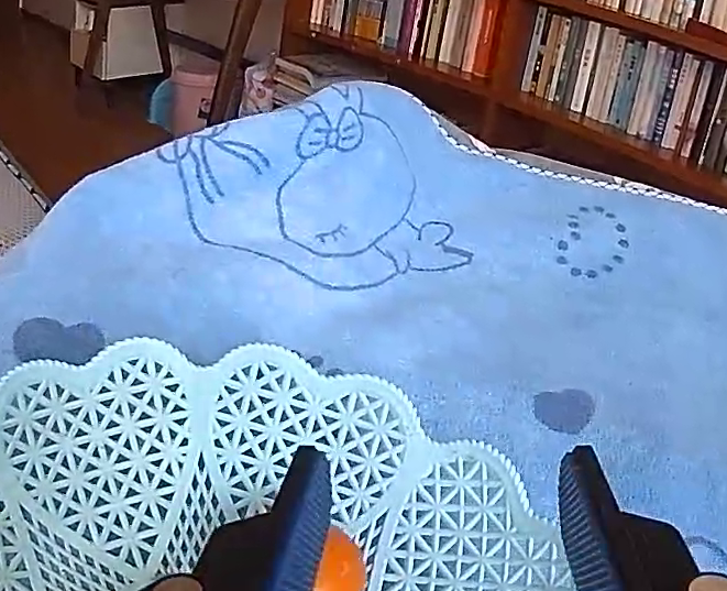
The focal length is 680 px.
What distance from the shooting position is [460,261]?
41.9 centimetres

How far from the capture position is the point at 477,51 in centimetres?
158.9

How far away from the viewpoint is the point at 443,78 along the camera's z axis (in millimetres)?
1642

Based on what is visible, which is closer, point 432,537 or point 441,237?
point 432,537

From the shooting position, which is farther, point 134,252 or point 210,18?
point 210,18

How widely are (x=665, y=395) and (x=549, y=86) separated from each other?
51.47 inches

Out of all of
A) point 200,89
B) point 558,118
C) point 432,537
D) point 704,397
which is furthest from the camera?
point 200,89

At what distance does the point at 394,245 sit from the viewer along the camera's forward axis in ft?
1.37

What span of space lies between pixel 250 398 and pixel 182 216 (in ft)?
0.45

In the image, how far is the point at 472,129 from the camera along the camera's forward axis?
1691 millimetres

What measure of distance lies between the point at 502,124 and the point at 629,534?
1.58 m

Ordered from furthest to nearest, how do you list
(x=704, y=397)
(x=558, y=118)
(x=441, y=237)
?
(x=558, y=118)
(x=441, y=237)
(x=704, y=397)

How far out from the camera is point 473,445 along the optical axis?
0.21m

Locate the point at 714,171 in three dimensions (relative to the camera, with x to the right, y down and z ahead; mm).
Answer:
(718, -260, 1247)

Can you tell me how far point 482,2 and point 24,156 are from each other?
177.9cm

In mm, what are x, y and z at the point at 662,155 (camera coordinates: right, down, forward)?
(619, -295, 1295)

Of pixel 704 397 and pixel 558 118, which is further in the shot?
pixel 558 118

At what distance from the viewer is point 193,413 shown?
8.79 inches

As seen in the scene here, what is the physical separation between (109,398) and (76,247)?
0.10 metres

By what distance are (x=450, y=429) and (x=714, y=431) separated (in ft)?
0.46

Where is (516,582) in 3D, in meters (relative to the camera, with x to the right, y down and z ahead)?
(0.045, 0.088, 0.190)

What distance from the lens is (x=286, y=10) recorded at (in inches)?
77.42

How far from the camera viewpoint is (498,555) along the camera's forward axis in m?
0.20
